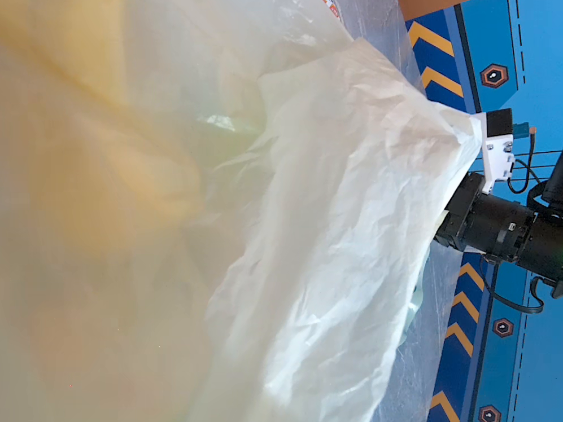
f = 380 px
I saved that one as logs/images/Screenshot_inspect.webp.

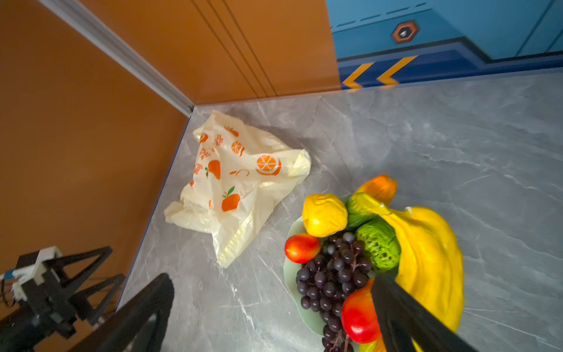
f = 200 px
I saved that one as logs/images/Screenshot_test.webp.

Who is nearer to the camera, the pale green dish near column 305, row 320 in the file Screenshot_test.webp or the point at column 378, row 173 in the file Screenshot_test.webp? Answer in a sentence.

It looks like the pale green dish near column 305, row 320 in the file Screenshot_test.webp is nearer.

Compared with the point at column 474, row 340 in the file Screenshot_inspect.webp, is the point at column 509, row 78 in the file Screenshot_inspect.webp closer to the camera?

yes

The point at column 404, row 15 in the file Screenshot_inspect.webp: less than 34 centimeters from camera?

no

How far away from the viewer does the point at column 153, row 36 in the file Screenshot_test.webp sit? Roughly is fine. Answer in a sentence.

I'd estimate 55 centimeters.

